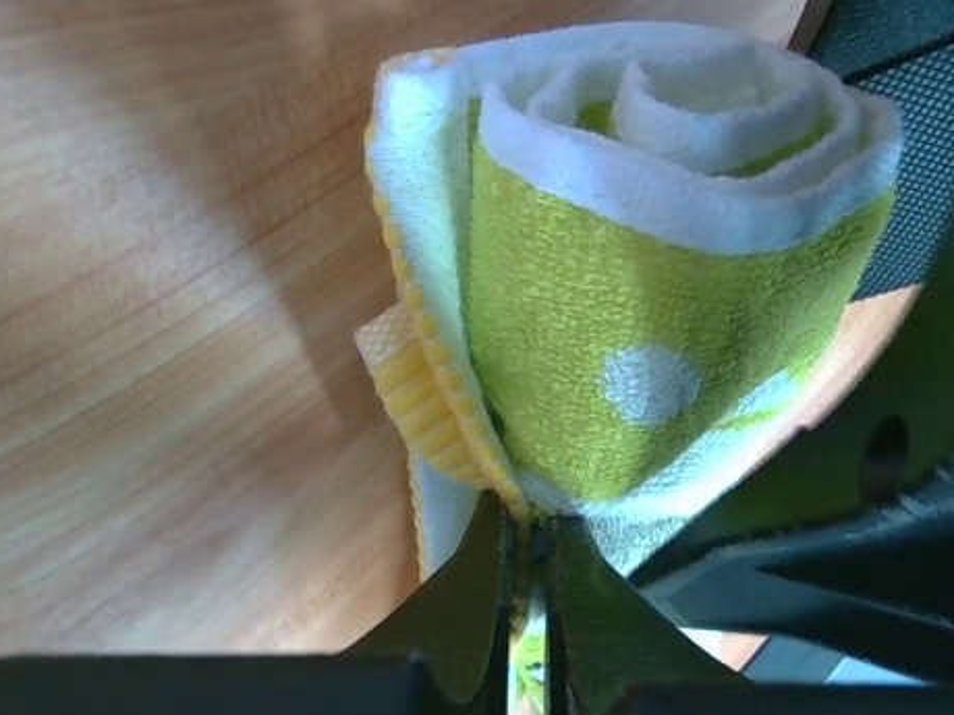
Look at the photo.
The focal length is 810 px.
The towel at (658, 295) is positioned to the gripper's right.
